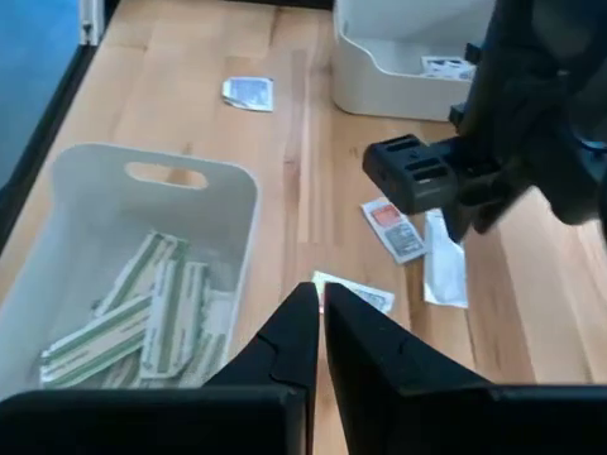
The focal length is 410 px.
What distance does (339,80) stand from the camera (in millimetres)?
395

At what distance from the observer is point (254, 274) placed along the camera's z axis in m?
0.317

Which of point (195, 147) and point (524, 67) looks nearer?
point (524, 67)

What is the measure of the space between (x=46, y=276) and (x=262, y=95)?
261mm

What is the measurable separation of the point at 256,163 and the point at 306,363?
1.058 ft

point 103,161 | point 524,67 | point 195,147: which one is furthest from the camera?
point 195,147

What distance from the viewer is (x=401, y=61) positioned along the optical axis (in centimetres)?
46.4

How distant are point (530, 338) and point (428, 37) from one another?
34.5 centimetres

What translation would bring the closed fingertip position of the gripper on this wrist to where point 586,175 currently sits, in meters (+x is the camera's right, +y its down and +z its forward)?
(0.131, -0.044, 0.094)

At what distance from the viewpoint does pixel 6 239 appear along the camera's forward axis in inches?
12.15

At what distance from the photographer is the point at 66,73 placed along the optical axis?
0.409 m

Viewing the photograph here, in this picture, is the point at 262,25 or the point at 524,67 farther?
the point at 262,25

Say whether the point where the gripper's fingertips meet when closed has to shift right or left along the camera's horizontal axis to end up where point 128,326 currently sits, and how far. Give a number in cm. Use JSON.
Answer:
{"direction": "left", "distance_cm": 12.6}

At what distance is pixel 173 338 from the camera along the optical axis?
0.914 ft

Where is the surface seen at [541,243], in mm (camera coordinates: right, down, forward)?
(205, 14, 360)

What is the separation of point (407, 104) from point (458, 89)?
4.7 centimetres

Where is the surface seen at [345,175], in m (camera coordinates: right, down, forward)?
(0.038, -0.048, 0.377)

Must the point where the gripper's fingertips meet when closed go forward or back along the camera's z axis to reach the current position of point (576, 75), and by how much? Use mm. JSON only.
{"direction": "forward", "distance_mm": 43}

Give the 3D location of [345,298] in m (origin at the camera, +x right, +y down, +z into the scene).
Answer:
(0.009, 0.016, 0.093)

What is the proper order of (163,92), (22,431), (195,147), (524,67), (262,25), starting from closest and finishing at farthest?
(22,431) → (524,67) → (195,147) → (163,92) → (262,25)

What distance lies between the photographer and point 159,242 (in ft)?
1.028

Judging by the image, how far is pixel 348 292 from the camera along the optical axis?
99 millimetres

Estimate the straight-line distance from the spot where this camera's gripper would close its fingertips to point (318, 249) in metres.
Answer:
0.225

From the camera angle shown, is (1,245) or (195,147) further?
(195,147)

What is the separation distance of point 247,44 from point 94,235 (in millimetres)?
278

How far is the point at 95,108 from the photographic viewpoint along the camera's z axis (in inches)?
15.33

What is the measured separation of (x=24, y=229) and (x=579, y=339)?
441 mm
